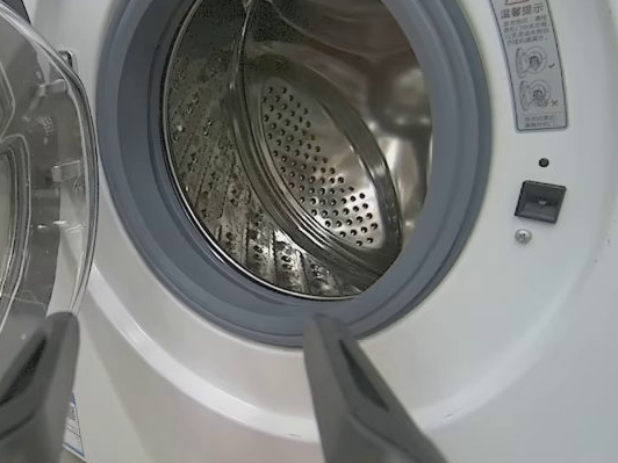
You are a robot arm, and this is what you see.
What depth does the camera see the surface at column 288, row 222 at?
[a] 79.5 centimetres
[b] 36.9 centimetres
a
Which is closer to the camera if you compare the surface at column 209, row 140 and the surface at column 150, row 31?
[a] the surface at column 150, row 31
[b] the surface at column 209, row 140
a
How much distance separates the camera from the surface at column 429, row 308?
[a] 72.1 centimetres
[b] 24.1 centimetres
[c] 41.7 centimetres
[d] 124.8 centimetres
c
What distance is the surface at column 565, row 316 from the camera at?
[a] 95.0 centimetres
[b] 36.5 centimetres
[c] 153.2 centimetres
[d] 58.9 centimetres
b
